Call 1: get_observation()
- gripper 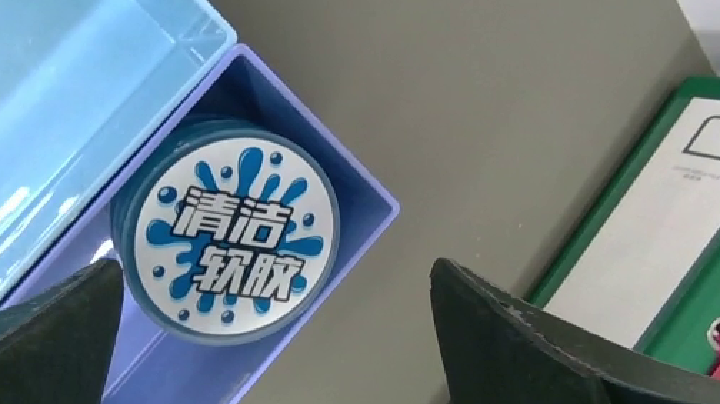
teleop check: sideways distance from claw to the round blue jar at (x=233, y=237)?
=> left: 12 millimetres
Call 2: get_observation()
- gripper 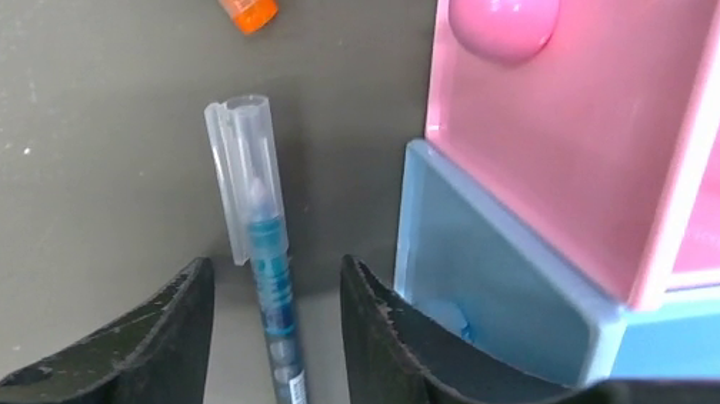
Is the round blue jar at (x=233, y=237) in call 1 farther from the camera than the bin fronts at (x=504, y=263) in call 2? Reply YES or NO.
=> YES
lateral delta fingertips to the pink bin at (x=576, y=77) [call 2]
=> right: 47 millimetres
